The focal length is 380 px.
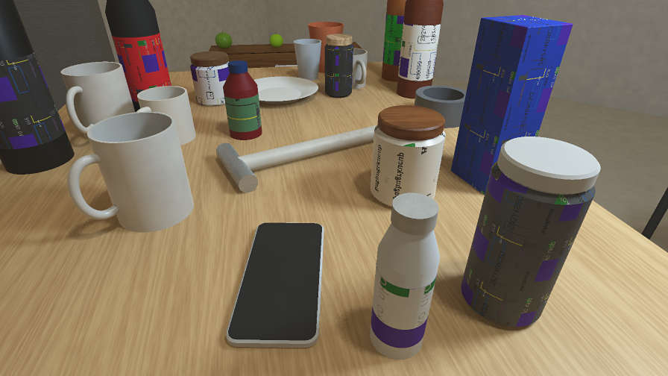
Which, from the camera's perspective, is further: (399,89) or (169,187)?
(399,89)

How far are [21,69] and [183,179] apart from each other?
0.275m

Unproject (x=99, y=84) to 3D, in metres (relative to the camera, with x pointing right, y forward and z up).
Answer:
(-0.366, 0.591, 0.161)

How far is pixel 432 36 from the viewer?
2.513 feet

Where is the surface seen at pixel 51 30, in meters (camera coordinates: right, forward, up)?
(-1.625, 2.172, 0.901)

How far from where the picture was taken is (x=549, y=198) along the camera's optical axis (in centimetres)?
25.6

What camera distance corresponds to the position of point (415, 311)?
0.271 meters

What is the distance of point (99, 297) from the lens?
0.352 metres

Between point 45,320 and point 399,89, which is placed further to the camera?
point 399,89

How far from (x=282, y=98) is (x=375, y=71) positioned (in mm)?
325

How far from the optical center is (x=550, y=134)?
8.222 ft

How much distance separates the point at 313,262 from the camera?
382 millimetres

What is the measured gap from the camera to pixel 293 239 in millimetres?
411

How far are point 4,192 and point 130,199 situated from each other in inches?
9.31

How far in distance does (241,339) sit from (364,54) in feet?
2.342

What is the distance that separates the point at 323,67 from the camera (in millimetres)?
992

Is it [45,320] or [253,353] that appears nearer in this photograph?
[253,353]
